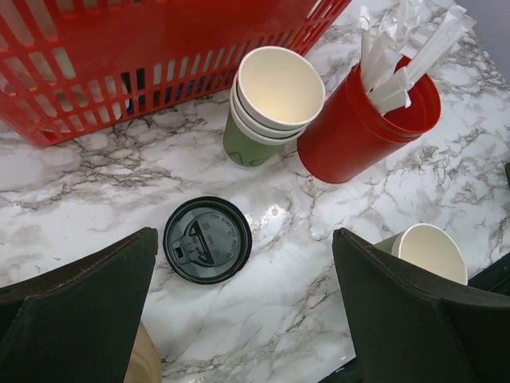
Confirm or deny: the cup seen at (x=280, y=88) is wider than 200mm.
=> no
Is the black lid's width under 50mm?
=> no
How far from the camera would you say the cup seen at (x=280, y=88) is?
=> 311mm
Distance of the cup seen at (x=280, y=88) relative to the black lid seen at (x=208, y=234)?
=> 169mm
